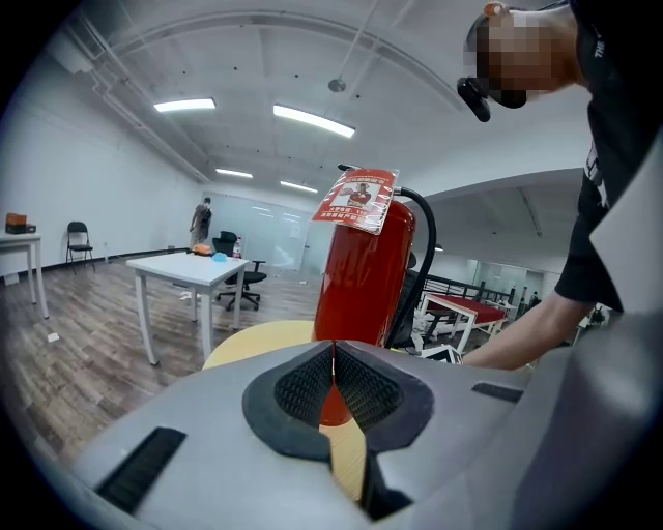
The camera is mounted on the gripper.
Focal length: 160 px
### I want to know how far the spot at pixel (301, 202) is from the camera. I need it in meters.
around 5.749 meters

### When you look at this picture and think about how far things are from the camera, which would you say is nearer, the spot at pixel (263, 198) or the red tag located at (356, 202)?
the red tag located at (356, 202)

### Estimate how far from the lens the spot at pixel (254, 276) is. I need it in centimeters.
around 214.3 centimeters

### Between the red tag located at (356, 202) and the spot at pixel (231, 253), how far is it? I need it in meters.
around 2.594 meters

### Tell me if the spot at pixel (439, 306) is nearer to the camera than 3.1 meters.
yes

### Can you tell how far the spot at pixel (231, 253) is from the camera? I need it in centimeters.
around 222.6 centimeters

